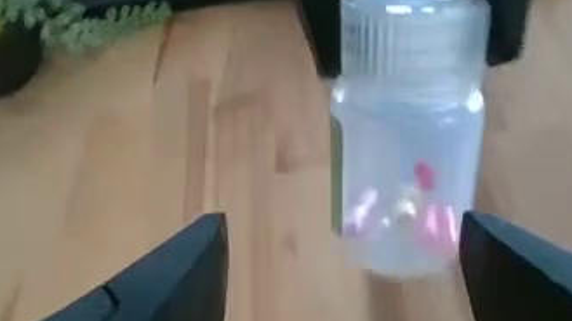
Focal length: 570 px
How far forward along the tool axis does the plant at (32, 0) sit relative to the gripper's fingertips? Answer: around 12.2 in
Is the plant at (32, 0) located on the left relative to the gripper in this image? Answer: yes
